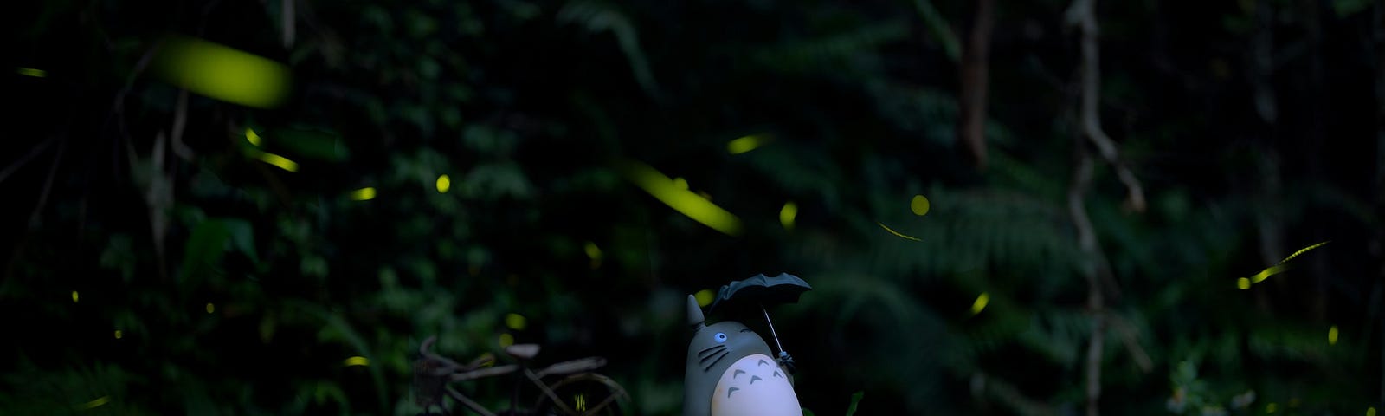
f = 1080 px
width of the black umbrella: 0.05 m.
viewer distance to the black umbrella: 0.71 m.
